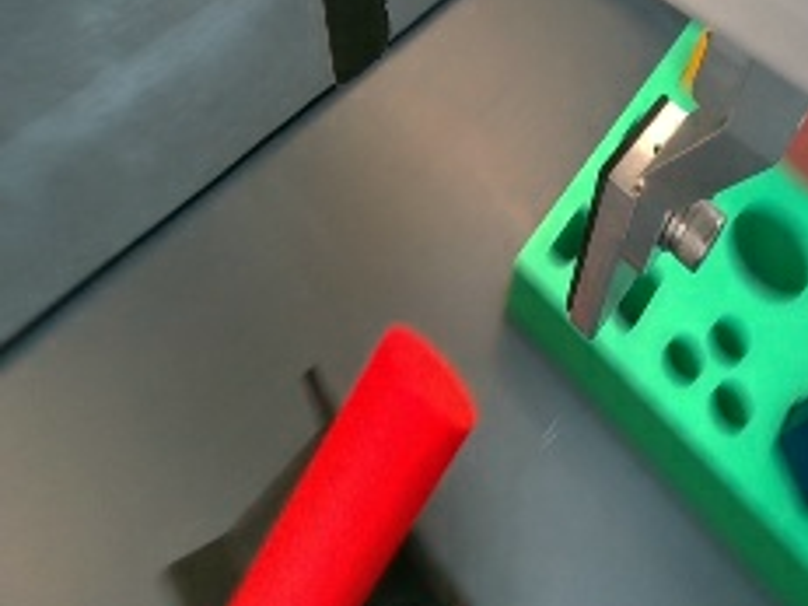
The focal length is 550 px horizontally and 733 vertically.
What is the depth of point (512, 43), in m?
0.478
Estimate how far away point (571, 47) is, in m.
0.479
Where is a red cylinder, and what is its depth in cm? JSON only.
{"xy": [407, 415], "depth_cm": 22.0}
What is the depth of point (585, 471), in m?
0.343
